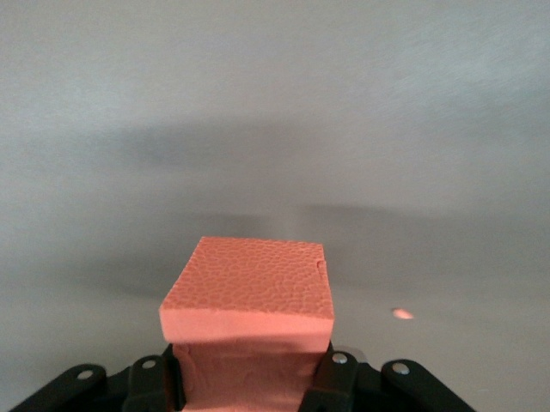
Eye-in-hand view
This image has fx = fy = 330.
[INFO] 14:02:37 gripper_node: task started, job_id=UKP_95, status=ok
Which is further into the scene, the tiny orange fleck near <402, 314> or pixel <109, 392>?
Answer: The tiny orange fleck near <402, 314>.
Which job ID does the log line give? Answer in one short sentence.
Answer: The job ID is UKP_95.
camera to the block near <249, 300> distance pls
(in centimetres)
Answer: About 11.4 centimeters.
Tell me how far into the scene pixel <162, 158> sits, measured from the camera. (in centimetres)
Answer: About 23.9 centimeters.
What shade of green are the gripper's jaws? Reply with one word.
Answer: black
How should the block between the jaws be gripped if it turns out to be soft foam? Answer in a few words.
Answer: gently, without crushing it
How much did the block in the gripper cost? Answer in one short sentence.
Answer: The photo can't show what the block cost.
